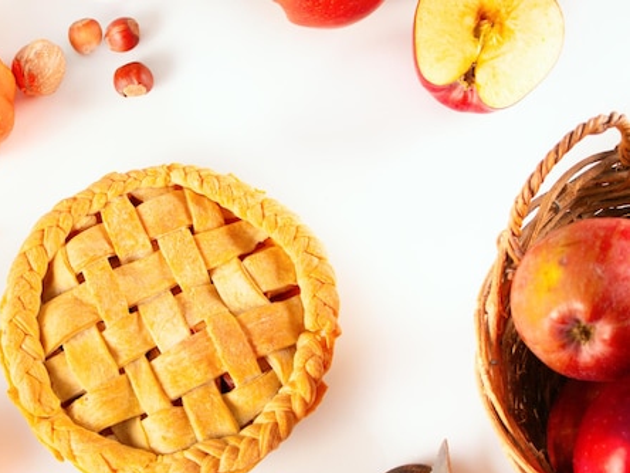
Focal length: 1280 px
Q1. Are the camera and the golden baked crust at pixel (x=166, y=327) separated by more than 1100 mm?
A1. No

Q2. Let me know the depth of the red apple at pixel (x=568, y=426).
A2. 586 mm

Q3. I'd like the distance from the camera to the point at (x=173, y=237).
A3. 648 mm

